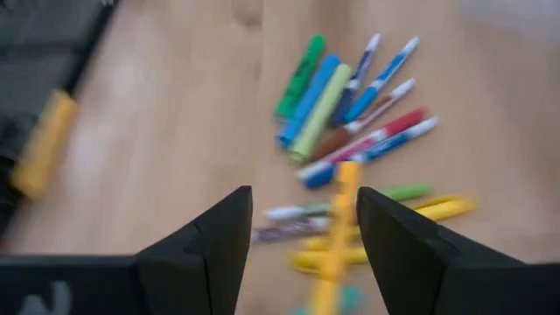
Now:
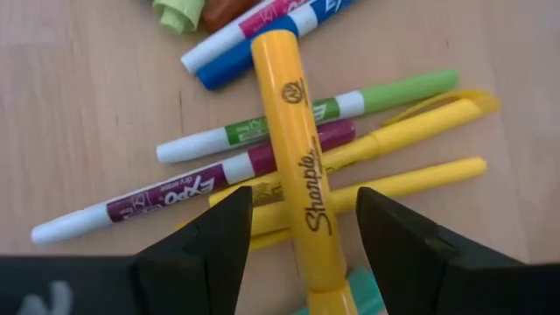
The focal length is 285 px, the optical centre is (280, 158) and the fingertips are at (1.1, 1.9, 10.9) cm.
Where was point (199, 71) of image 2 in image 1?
[305, 180]
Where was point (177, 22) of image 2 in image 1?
[299, 157]
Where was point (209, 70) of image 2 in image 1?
[310, 179]
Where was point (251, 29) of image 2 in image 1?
[335, 161]
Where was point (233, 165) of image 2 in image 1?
[316, 222]
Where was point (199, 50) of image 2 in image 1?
[306, 170]
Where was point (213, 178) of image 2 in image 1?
[304, 227]
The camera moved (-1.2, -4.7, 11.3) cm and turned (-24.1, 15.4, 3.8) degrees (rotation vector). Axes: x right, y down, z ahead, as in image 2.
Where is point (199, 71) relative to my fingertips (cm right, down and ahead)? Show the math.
In image 1: (305, 180)
Lens distortion: small
With the camera's turn undone = (305, 180) rotated by (24.1, -15.4, -3.8) degrees = (223, 56)
Shift in x = 223 - 199 = 24 px
Pixels from centre = 223 - 280 = -57 px
Depth = (focal length * move right - pixels from centre * move ahead) / shift = (285 * (-1.2) - (-57) * 11.3) / 24 = (-342 - (-644.1)) / 24 = 302.1 / 24 = 12.6 cm
Right of the camera = (x - centre x) * depth / focal length = (199 - 280) * 12.6 / 285 = -3.6 cm
Down from the camera = (y - centre y) * depth / focal length = (71 - 158) * 12.6 / 285 = -3.8 cm
Offset = (right, down, depth) - fingertips = (-3.6, -3.8, 12.6) - (1.1, 1.9, 10.9) = (-4.7, -5.7, 1.7) cm
Would the fingertips close on that exact spot? no
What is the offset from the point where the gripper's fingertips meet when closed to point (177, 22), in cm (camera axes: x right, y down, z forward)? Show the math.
In image 1: (299, 157)
Lens distortion: small
With the camera's turn undone = (299, 157) rotated by (24.1, -15.4, -3.8) degrees = (214, 29)
Shift in x = 214 - 177 = 37 px
Pixels from centre = 214 - 280 = -66 px
Depth = (focal length * move right - pixels from centre * move ahead) / shift = (285 * (-1.2) - (-66) * 11.3) / 37 = (-342 - (-745.8)) / 37 = 403.8 / 37 = 10.9 cm
Right of the camera = (x - centre x) * depth / focal length = (177 - 280) * 10.9 / 285 = -3.9 cm
Down from the camera = (y - centre y) * depth / focal length = (22 - 158) * 10.9 / 285 = -5.2 cm
Offset = (right, down, depth) - fingertips = (-3.9, -5.2, 10.9) - (1.1, 1.9, 10.9) = (-5.0, -7.1, 0.0) cm
Would the fingertips close on that exact spot? no
